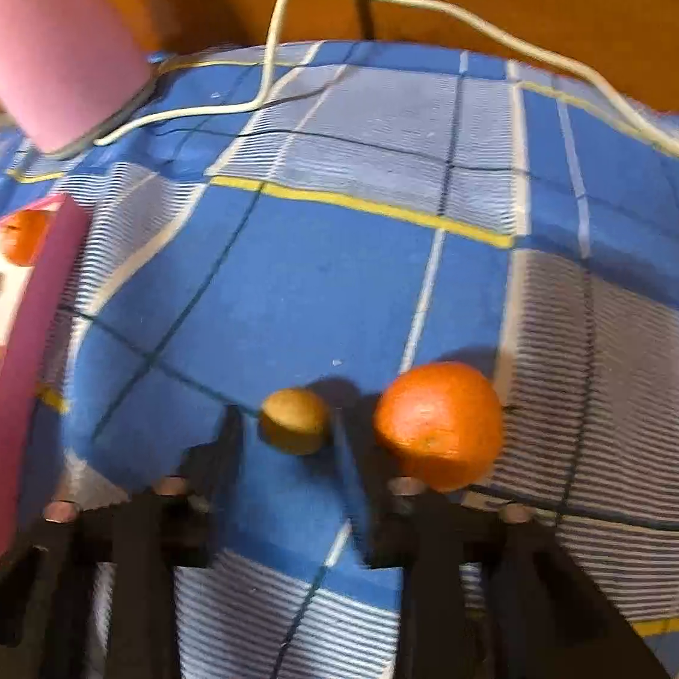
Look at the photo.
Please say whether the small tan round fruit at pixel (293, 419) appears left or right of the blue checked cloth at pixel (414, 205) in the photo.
left

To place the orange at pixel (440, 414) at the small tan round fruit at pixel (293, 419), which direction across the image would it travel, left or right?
left

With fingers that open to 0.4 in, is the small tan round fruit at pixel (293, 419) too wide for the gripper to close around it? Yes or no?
yes

